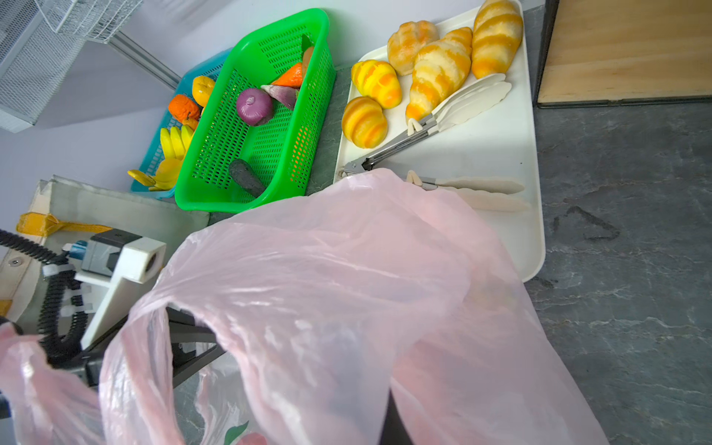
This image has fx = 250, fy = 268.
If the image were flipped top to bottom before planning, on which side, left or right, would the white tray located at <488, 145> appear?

Right.

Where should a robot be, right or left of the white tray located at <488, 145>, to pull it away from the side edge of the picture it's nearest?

Left.

